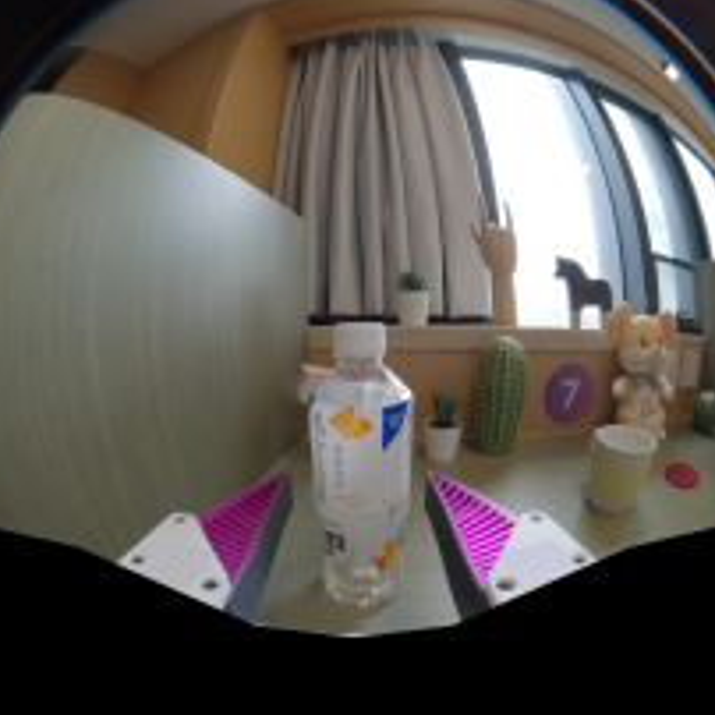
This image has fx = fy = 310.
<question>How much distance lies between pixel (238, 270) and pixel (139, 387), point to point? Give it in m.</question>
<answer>0.191 m</answer>
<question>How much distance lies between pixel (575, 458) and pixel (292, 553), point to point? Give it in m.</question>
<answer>0.436 m</answer>
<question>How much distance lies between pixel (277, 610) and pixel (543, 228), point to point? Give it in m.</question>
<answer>1.323 m</answer>
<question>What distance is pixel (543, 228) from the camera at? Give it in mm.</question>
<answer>970 mm</answer>
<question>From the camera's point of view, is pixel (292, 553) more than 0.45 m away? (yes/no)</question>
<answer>no</answer>
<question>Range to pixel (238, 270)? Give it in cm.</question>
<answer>34.0 cm</answer>
